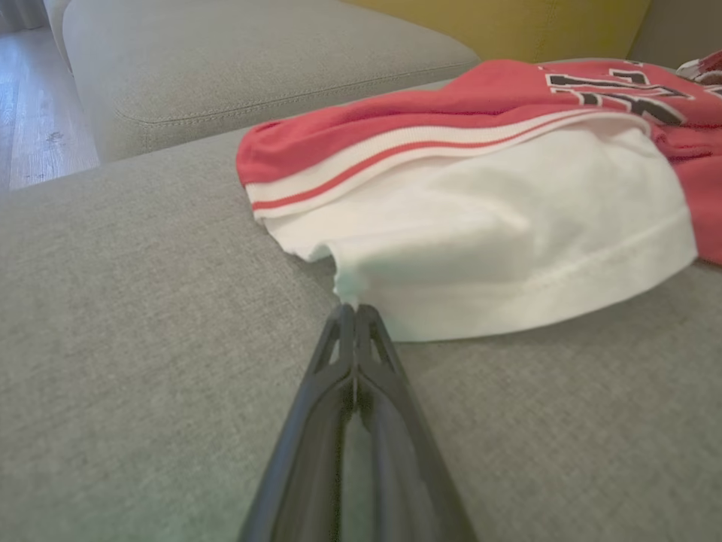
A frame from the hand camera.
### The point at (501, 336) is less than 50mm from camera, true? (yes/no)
no

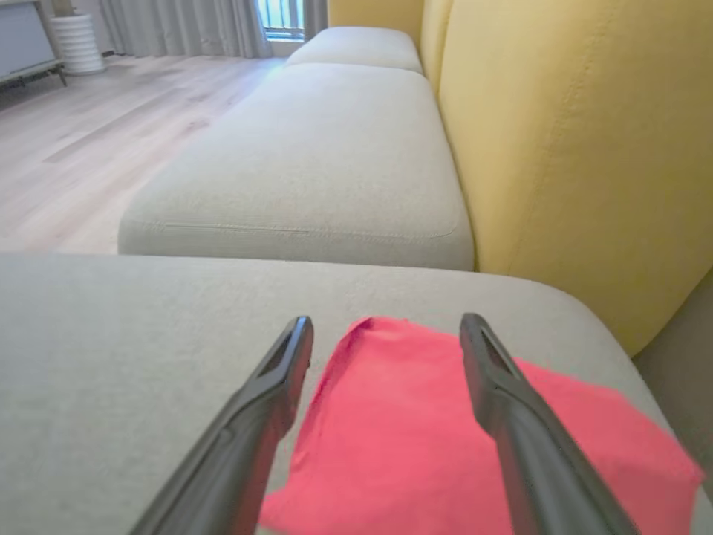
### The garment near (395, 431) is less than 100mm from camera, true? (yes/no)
no

